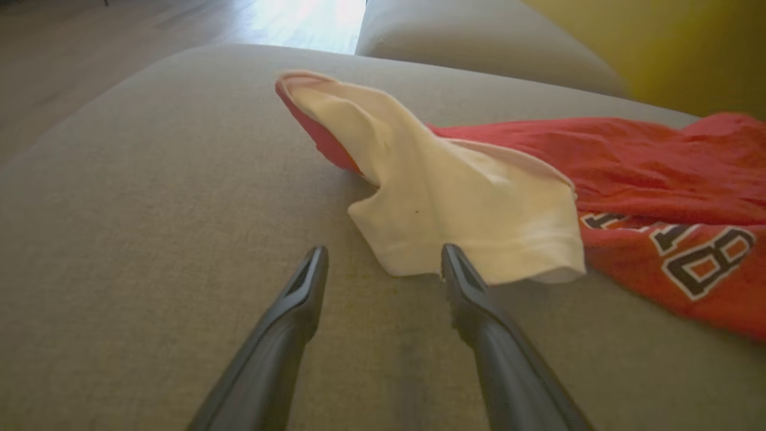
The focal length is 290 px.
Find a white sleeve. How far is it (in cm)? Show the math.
Location: (454, 203)
Edges: (389, 273), (447, 139)
Size in pixels = sqrt((447 - 389)^2 + (273 - 139)^2) = 146 px
Actual size ≈ 6.5 cm
Distance from the camera = focal length * actual size / size in pixels = 290 * 6.5 / 146 = 12.9 cm
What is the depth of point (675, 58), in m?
0.534
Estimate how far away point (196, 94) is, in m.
0.240
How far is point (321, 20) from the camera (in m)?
1.683
